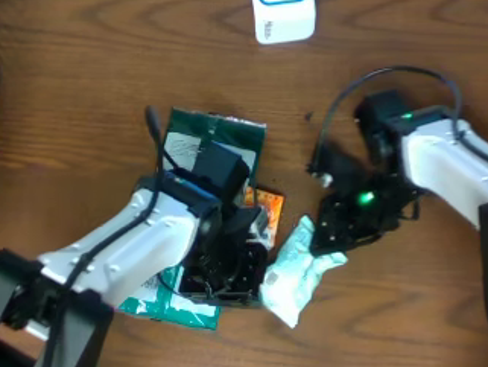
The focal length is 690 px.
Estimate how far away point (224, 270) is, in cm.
76.5
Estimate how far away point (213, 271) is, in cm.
75.8
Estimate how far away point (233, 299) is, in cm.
79.7
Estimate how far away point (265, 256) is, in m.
0.790
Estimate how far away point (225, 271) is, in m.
0.768
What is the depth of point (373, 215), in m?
0.819
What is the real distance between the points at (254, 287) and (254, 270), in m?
0.021
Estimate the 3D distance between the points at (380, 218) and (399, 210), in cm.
2.3
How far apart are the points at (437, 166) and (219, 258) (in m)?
0.250
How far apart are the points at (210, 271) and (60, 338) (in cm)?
31.7
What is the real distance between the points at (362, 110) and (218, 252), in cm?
24.7
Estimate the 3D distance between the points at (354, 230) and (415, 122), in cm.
17.3
